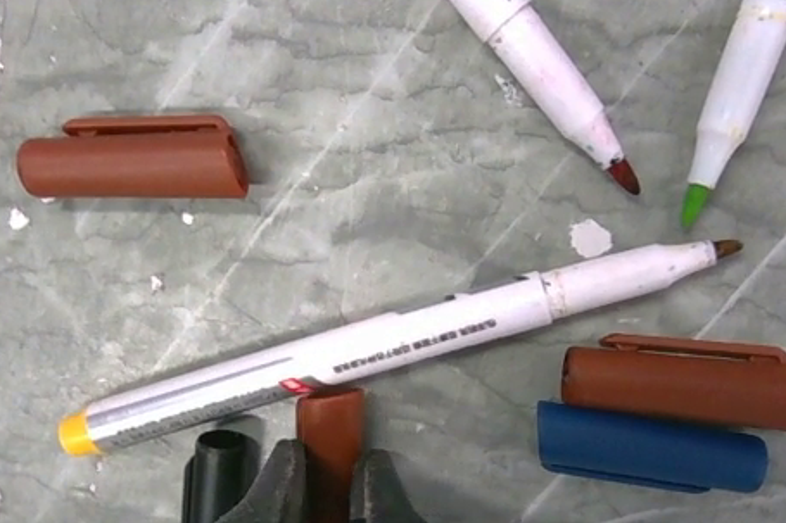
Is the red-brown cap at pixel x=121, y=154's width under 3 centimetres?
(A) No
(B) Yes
B
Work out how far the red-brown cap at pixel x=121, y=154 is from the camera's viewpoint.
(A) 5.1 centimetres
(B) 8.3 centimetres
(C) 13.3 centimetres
C
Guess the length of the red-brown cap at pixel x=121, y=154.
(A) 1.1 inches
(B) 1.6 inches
B
